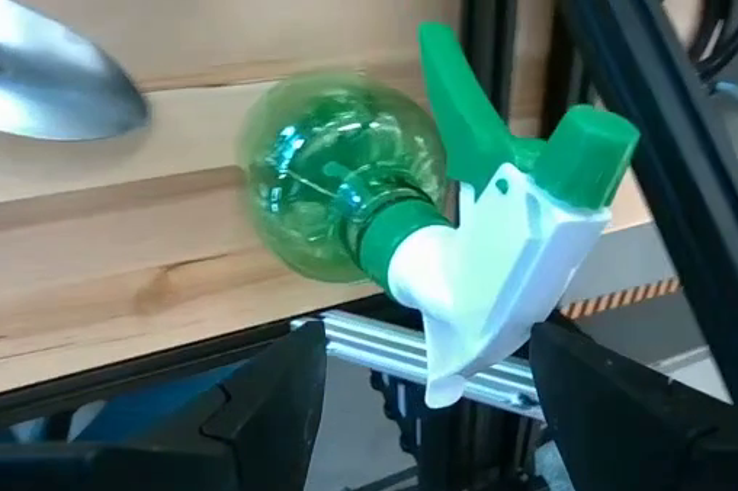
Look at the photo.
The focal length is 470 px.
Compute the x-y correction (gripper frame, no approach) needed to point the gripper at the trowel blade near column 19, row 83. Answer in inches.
left: 6.1 in, up: 2.2 in
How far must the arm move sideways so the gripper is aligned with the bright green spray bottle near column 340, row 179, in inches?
left: 1.3 in
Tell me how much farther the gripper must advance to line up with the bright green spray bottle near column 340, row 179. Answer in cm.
9.6 cm
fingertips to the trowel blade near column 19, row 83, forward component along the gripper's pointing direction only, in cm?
9.4 cm
